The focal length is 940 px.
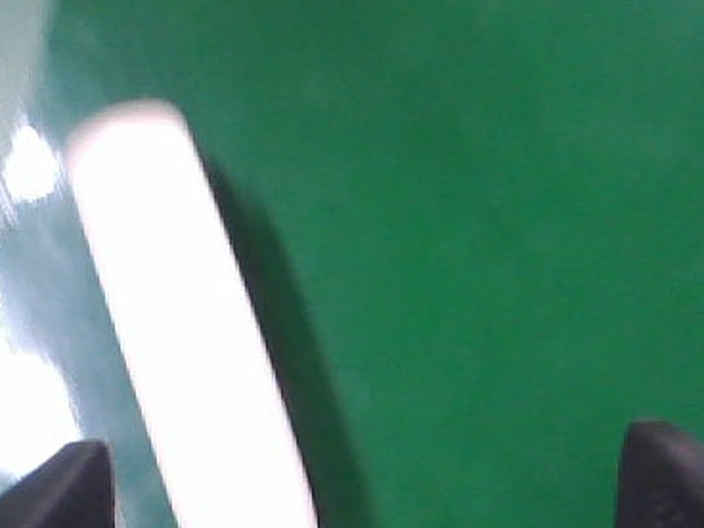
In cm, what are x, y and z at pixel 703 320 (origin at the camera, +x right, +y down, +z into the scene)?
(12.4, 2.0, 33.6)

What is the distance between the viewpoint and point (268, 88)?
35.0 cm

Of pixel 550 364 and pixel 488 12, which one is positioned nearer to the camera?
pixel 550 364

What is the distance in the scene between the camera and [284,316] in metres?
0.331

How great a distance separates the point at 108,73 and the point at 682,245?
0.218m

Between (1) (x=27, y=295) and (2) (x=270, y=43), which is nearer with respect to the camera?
(1) (x=27, y=295)

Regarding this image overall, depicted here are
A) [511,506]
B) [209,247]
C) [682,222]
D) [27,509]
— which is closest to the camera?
[27,509]

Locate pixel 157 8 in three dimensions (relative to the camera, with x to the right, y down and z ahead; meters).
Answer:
(-0.073, -0.096, 0.356)

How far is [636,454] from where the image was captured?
0.110 meters

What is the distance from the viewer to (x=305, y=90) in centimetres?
35.1

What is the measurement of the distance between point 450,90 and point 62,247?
0.152 meters

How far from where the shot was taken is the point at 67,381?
322 millimetres

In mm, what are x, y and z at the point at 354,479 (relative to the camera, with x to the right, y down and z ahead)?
(1, 73, 318)

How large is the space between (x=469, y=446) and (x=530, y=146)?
0.368ft

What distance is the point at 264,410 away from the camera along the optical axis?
26.9cm

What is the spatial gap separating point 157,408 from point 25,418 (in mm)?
75

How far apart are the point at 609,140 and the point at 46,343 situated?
21.4 cm

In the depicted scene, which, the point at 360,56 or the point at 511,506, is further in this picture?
the point at 360,56

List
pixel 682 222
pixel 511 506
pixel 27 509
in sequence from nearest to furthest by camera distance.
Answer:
pixel 27 509, pixel 511 506, pixel 682 222

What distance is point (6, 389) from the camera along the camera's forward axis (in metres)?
0.321

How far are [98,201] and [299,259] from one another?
0.080 m

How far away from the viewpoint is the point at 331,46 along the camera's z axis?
0.355 metres

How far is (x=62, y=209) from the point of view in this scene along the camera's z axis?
0.336m
